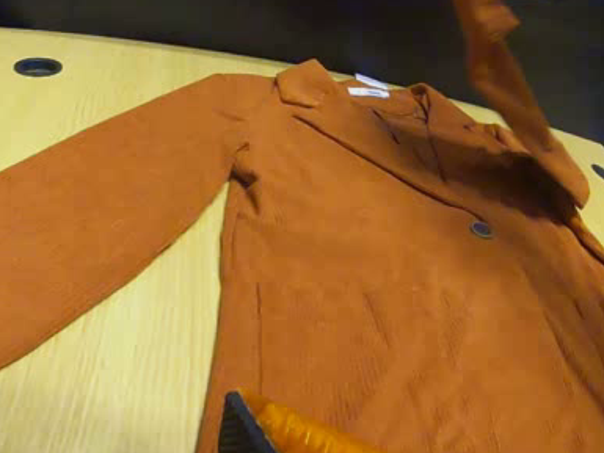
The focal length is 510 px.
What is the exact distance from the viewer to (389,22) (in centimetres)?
59.8

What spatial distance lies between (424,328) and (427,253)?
84 millimetres

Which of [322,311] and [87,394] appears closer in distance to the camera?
[87,394]

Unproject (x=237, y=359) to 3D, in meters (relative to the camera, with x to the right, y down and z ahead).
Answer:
(-0.030, 0.078, 0.253)

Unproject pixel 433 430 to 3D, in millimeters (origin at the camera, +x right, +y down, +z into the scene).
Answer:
(83, 122, 252)

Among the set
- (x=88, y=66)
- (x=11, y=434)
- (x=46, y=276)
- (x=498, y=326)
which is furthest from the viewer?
(x=88, y=66)

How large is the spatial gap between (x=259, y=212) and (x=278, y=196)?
0.030 m

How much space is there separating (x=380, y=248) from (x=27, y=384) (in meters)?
0.259

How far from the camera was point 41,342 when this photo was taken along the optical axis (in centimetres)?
21.7

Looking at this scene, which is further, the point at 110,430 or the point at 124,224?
the point at 124,224

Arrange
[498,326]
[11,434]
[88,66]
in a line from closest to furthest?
[11,434], [498,326], [88,66]

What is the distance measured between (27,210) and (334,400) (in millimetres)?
228

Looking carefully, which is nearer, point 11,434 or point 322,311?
point 11,434

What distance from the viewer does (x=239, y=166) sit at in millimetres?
398

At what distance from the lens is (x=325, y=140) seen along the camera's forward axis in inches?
19.17

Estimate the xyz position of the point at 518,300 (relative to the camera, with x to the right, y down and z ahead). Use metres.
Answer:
(0.176, 0.063, 0.367)

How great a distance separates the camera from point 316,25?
23.30 inches

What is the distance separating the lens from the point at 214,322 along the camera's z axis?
0.272 metres

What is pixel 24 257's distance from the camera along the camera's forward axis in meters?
0.254

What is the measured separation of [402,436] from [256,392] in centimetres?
8.5

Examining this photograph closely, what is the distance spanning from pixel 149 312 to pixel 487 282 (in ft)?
0.838

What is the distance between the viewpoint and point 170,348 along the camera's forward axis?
0.247 m

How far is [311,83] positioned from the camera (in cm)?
57.3
